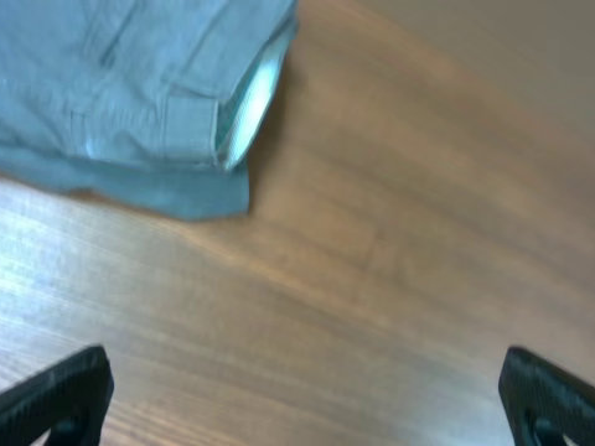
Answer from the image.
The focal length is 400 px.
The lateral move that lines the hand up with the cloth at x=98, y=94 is fifteen centimetres left.
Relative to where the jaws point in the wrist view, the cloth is three centimetres up.
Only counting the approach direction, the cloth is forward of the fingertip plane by twenty-three centimetres.
